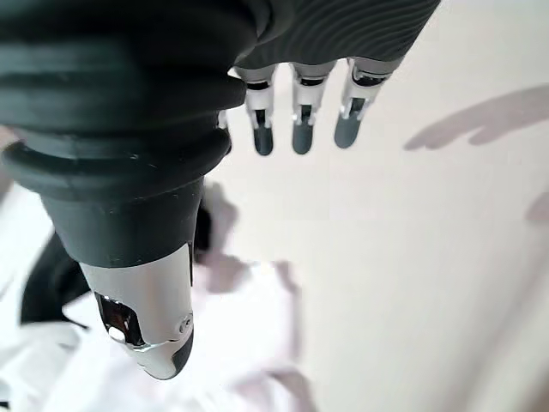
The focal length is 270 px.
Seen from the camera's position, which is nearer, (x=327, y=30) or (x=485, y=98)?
(x=327, y=30)

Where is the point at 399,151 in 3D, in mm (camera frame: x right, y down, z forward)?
(133, -65, 263)

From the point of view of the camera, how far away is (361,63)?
0.110m

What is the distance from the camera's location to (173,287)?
7.4 cm

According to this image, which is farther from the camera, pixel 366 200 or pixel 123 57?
pixel 366 200

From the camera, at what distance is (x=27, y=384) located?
237mm

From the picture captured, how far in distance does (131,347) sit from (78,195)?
0.051m

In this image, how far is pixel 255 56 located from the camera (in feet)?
0.306

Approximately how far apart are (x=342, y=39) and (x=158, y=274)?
0.091 meters

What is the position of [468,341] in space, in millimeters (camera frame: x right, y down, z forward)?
(169, 100, 221)

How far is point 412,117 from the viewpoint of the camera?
27.1cm

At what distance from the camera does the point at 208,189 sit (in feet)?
1.217

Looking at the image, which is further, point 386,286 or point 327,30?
point 386,286

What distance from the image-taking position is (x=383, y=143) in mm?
273

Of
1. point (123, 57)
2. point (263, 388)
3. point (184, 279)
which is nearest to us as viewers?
point (123, 57)

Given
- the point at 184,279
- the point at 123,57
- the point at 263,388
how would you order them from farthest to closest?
the point at 263,388 → the point at 184,279 → the point at 123,57

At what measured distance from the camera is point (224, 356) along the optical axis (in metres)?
0.214

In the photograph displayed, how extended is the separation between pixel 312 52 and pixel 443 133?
0.222 metres

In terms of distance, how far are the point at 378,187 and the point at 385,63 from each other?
16.6 centimetres

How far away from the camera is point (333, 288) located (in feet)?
0.789

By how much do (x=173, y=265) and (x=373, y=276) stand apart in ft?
0.670

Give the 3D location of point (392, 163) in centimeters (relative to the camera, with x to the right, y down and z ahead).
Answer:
(12.6, -5.3, 26.1)

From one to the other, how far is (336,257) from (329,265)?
0.40 inches
